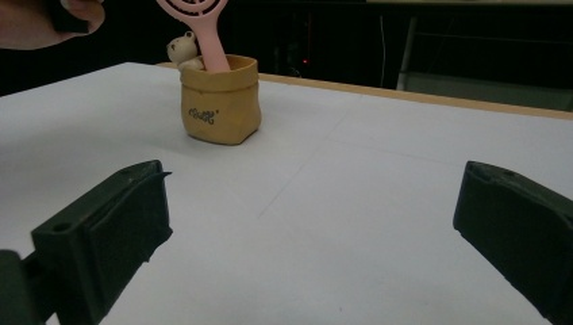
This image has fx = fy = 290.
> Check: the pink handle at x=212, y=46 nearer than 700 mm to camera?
yes
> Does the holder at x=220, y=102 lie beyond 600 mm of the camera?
no
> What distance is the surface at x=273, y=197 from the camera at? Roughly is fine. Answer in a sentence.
The camera sees the surface at x=273, y=197 at a depth of 231 mm.
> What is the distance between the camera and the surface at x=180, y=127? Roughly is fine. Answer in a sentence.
The distance from the camera to the surface at x=180, y=127 is 342 mm.
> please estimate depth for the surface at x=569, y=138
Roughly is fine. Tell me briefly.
The surface at x=569, y=138 sits 291 mm from the camera.
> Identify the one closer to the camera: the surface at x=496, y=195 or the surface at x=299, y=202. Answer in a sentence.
The nearer to the camera, of the surface at x=496, y=195 and the surface at x=299, y=202, is the surface at x=496, y=195.
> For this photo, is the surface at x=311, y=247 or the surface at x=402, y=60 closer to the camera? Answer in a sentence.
Comparing the surface at x=311, y=247 and the surface at x=402, y=60, the smaller distance from the camera belongs to the surface at x=311, y=247.
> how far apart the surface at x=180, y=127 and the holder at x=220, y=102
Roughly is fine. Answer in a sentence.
The segment joining the surface at x=180, y=127 and the holder at x=220, y=102 has a length of 91 mm.
